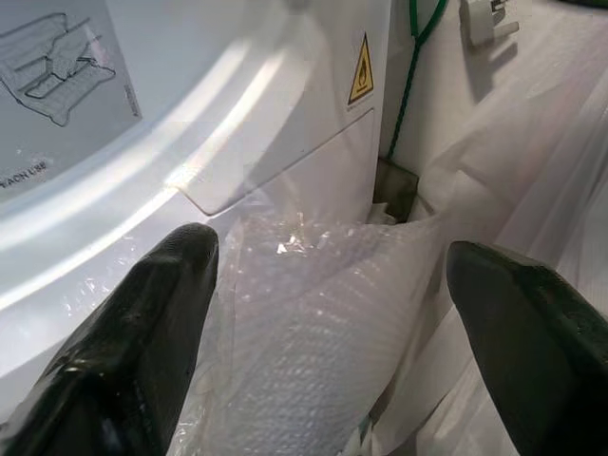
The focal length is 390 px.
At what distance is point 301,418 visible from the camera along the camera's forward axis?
0.232 meters

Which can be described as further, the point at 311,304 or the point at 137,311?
the point at 311,304

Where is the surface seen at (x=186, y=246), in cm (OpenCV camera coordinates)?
(-2.6, 0.5, 8.5)

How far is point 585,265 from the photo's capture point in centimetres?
31.3

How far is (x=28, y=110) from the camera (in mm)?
132

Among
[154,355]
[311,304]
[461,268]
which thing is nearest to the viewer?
[154,355]

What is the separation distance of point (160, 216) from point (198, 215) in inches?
0.62

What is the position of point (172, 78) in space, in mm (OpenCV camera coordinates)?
(-60, -65, 171)

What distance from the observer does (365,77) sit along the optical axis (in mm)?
255

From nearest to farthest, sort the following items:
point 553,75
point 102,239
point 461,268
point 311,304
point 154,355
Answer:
point 154,355 < point 461,268 < point 102,239 < point 311,304 < point 553,75

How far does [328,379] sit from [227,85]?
182mm

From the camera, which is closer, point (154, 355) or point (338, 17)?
point (154, 355)

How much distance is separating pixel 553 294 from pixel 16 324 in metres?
0.152

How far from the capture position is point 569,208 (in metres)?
0.320

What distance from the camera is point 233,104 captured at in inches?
7.26

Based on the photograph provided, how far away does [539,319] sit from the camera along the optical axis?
2.62 inches

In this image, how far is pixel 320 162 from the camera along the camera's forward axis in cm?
23.1

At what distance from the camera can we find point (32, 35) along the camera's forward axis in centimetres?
12.9

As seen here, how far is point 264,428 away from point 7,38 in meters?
0.204

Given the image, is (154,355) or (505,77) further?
(505,77)

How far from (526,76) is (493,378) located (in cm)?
33.7

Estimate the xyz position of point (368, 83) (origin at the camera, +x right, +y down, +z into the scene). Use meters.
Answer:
(0.041, -0.096, 0.261)

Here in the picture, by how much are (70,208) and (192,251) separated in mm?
87
